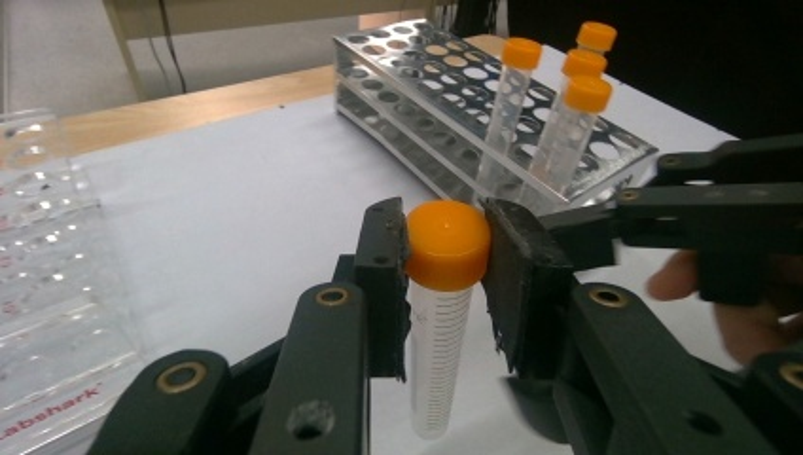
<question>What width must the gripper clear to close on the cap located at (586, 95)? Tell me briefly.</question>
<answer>I'd put it at 20 millimetres.</answer>
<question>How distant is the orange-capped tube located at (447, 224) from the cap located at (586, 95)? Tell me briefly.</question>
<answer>Looks like 138 millimetres.</answer>
